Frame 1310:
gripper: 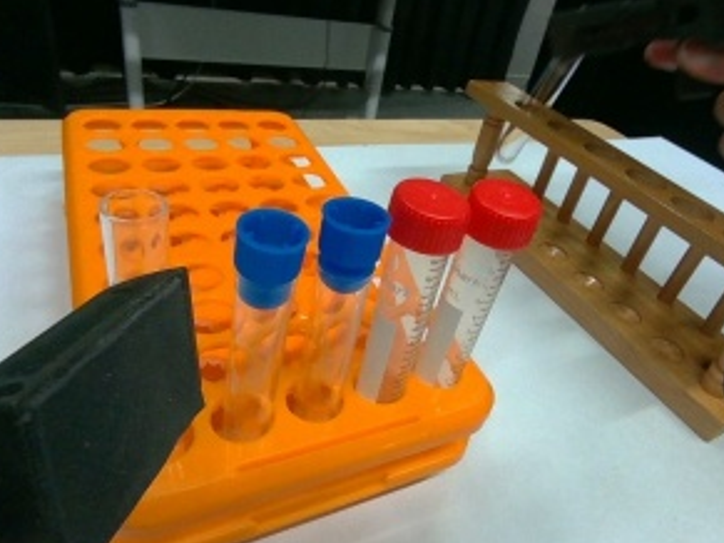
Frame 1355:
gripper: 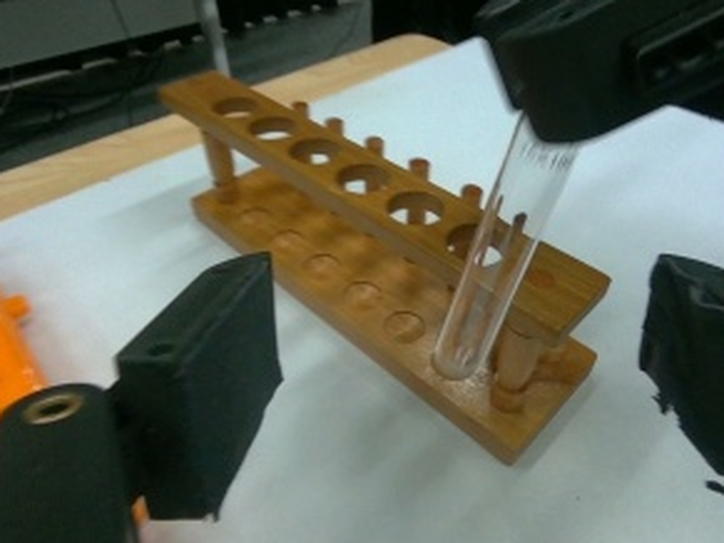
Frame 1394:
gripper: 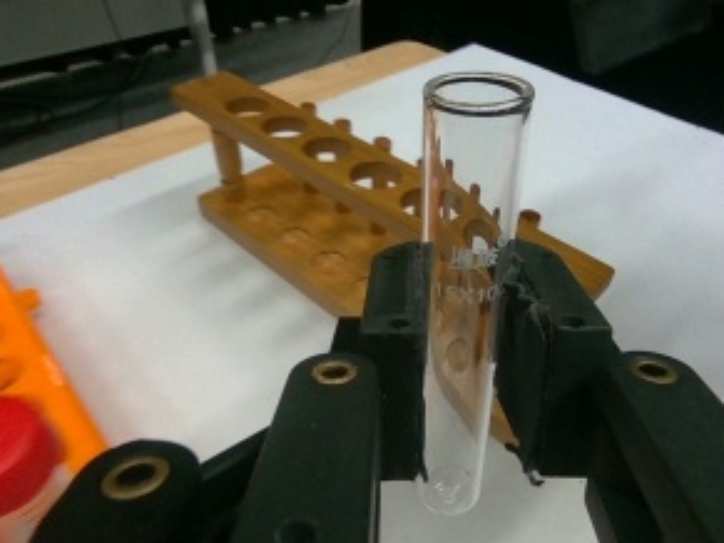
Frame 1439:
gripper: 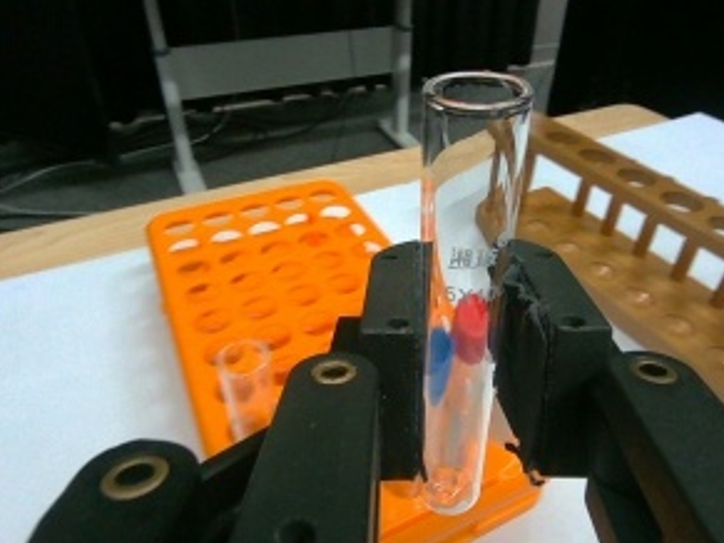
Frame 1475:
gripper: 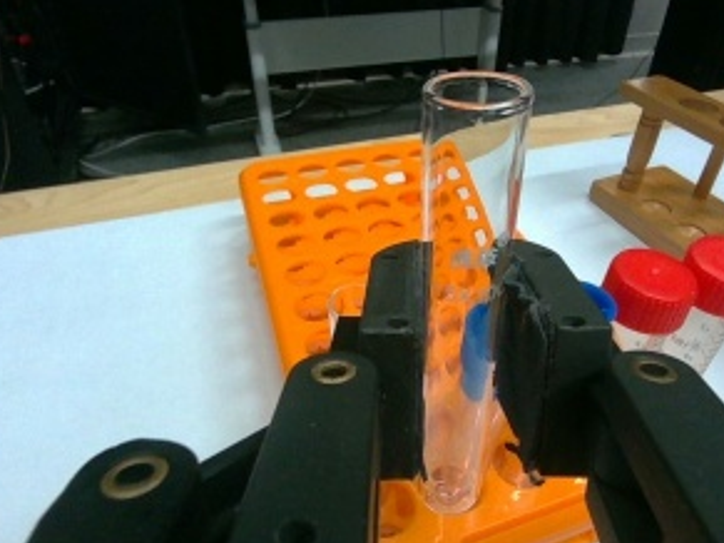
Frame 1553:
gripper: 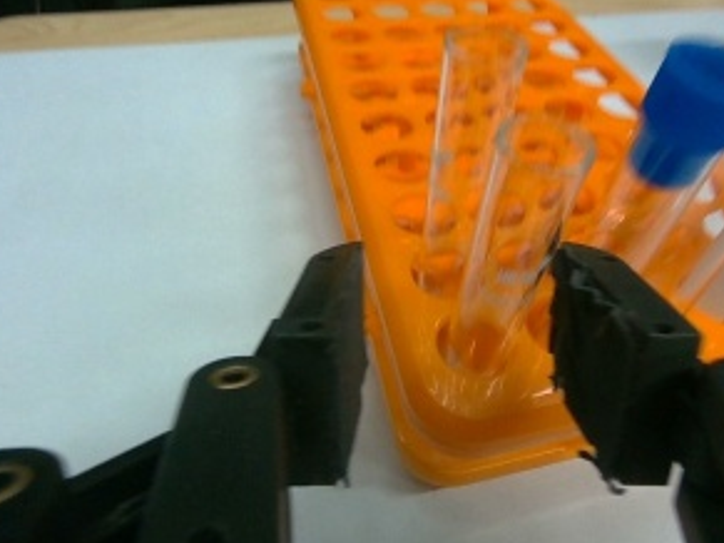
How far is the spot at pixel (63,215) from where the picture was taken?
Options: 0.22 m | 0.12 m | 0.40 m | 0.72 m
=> 0.22 m
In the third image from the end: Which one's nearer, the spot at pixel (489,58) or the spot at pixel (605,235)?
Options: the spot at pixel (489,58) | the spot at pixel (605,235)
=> the spot at pixel (605,235)
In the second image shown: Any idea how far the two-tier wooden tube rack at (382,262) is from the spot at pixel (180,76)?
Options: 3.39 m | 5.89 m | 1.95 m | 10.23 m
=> 1.95 m
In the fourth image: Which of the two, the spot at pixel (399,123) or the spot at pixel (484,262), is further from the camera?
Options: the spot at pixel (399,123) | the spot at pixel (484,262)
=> the spot at pixel (399,123)
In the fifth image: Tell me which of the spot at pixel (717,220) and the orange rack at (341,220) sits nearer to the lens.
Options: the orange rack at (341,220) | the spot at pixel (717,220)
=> the orange rack at (341,220)
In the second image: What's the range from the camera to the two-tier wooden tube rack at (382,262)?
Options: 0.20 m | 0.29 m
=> 0.29 m
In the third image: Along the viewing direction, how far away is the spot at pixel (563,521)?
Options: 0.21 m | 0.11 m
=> 0.21 m
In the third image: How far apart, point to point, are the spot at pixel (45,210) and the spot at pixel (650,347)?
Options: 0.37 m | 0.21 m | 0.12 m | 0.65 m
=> 0.37 m
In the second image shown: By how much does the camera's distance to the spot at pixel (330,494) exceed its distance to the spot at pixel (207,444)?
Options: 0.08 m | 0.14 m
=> 0.14 m
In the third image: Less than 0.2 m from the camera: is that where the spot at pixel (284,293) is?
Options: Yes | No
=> No
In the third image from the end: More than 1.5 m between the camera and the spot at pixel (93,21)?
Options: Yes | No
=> Yes
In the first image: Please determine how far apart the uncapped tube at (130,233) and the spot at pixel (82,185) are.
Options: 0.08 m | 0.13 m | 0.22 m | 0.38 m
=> 0.13 m
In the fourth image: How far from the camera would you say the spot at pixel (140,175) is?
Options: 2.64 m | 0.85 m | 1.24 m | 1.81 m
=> 1.81 m
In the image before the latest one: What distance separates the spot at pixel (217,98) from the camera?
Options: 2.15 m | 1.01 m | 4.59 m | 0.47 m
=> 2.15 m
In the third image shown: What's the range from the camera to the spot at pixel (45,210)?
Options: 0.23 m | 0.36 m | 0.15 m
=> 0.36 m
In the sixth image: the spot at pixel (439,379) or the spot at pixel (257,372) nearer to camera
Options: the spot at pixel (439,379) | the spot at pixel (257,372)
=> the spot at pixel (257,372)
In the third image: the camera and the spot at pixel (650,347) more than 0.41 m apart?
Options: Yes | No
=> No
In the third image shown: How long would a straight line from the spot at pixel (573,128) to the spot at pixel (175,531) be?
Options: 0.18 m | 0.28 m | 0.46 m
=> 0.46 m
